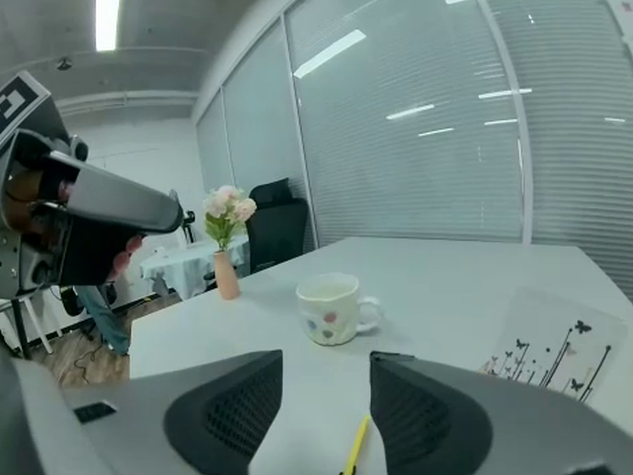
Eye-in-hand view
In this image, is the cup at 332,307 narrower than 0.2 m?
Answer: yes
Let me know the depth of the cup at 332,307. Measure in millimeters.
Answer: around 279 mm
